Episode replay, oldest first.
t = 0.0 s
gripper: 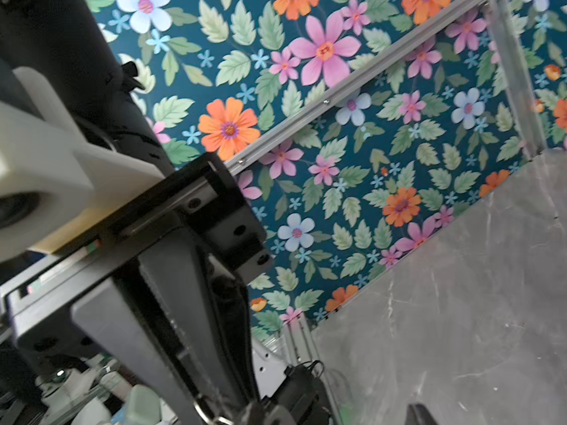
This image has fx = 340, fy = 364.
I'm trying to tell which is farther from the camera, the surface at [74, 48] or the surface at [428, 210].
the surface at [428, 210]
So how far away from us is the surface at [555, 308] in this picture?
46.6 centimetres
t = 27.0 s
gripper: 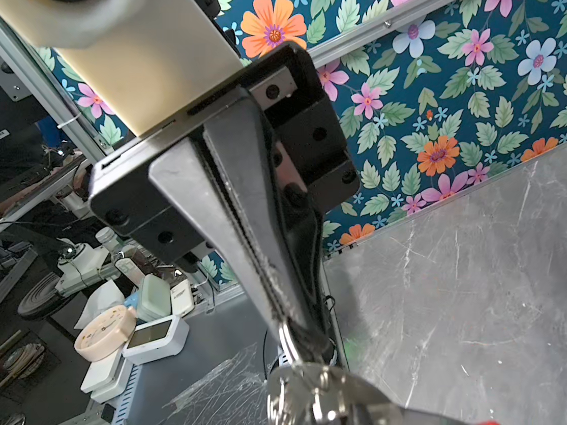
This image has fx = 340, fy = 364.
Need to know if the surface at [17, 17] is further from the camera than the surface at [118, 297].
no
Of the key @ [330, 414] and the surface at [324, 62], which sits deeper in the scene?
the surface at [324, 62]
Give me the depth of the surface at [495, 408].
42.0 centimetres
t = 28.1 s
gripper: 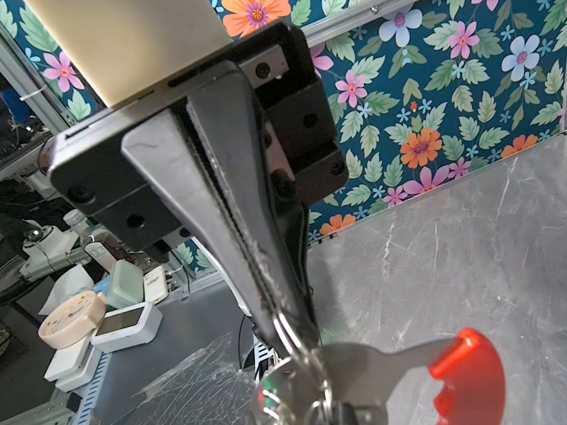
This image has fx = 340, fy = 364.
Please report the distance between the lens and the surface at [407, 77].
70.0 centimetres
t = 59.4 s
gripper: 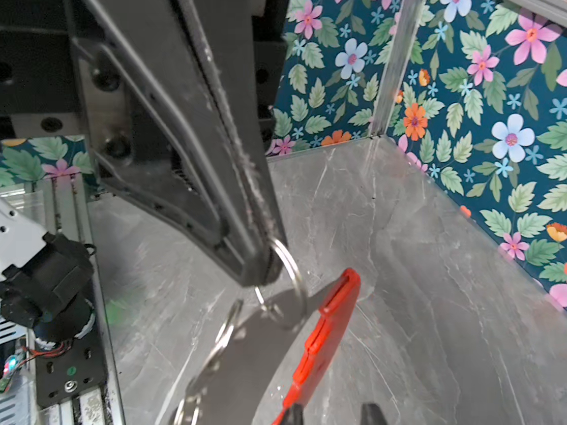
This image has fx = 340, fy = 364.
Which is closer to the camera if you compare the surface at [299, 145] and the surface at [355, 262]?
the surface at [355, 262]
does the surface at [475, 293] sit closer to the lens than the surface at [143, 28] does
no
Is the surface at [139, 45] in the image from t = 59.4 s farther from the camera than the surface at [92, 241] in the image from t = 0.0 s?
no
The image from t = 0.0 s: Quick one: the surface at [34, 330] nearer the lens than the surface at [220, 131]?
yes
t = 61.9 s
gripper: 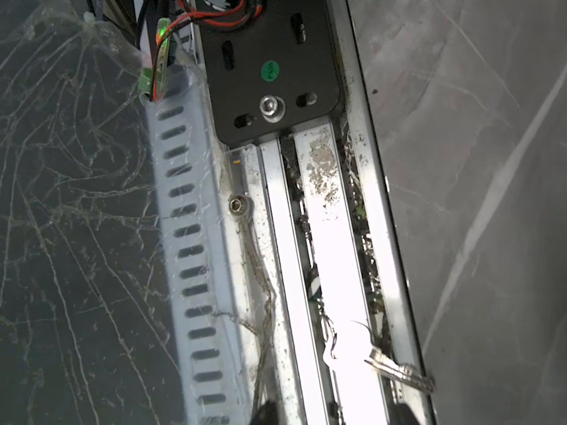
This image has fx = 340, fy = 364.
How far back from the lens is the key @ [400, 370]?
15.2 centimetres
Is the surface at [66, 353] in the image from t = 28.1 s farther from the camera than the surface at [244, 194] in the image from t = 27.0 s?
yes
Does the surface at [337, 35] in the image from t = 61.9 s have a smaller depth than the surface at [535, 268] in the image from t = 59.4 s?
yes
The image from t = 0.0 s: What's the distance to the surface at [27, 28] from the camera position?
15.0 centimetres
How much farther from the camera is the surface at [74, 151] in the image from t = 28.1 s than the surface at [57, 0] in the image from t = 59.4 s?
2.8 centimetres
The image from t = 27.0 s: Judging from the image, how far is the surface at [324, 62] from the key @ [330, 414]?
65.0 centimetres
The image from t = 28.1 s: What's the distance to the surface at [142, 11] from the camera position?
11.6 centimetres
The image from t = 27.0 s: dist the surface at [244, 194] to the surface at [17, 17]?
6.4 centimetres
